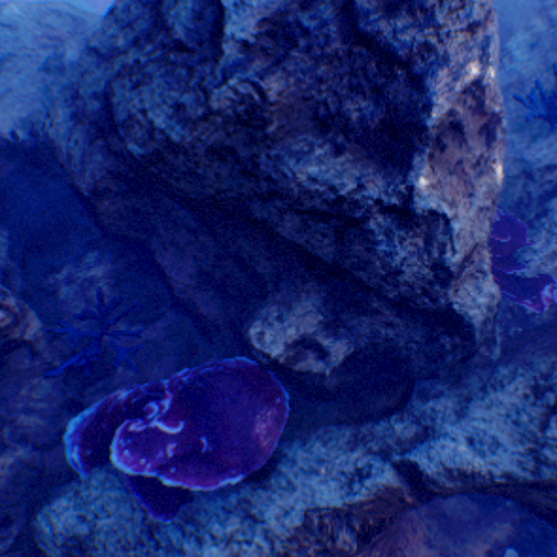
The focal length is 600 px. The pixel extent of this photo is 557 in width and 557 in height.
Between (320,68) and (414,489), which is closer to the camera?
(320,68)

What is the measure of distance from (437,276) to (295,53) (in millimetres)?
1549

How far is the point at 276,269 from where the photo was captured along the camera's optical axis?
165 inches

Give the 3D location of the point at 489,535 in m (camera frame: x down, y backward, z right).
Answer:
(2.22, -5.02, 1.84)

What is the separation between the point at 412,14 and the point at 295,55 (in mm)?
679

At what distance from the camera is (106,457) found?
4367 millimetres

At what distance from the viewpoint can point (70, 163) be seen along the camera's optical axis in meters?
4.46

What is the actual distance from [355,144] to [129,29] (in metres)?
1.49

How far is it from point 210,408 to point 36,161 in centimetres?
261

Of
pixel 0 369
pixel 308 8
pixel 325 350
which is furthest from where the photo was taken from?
pixel 0 369

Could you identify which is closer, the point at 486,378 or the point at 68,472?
the point at 486,378

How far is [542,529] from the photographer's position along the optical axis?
504 cm

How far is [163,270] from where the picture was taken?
503 centimetres

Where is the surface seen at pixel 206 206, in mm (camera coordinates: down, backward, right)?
(-449, -3892, -407)

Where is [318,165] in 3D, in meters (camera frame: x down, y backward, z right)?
(-0.65, -3.46, 0.25)

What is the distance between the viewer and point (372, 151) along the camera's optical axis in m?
3.52

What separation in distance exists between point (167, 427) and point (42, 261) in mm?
2156

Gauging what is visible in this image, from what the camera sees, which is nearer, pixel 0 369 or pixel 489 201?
pixel 489 201

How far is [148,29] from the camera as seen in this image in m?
3.62

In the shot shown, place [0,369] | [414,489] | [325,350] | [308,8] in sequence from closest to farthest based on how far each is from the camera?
[308,8]
[414,489]
[325,350]
[0,369]

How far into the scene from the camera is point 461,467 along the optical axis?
12.0ft

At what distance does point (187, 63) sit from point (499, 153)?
2004 mm

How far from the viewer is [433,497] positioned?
398 cm
